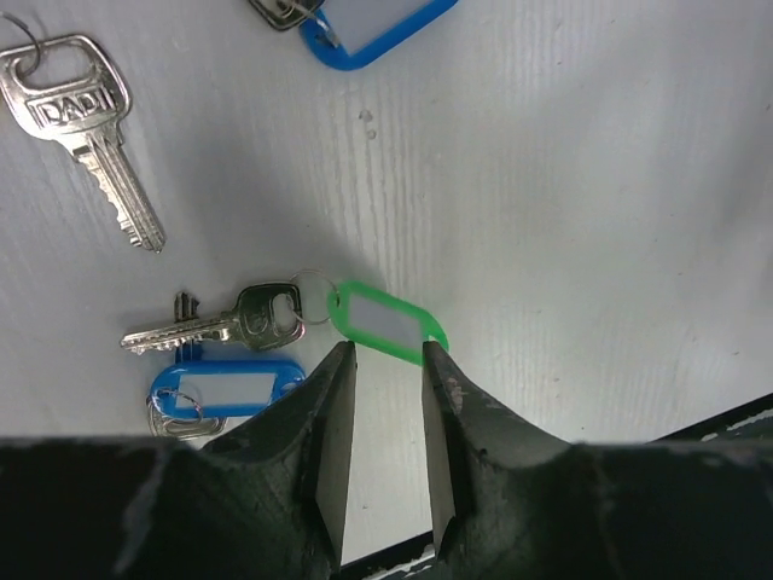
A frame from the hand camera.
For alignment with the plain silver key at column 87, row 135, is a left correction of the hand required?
Yes
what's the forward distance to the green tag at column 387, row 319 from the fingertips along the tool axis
0.011 m or so.
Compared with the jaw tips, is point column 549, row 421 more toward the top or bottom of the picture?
Point column 549, row 421 is nearer the bottom of the picture than the jaw tips.
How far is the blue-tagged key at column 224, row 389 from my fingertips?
That's about 0.053 m.
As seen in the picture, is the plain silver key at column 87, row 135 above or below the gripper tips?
In the picture, the plain silver key at column 87, row 135 is above the gripper tips.
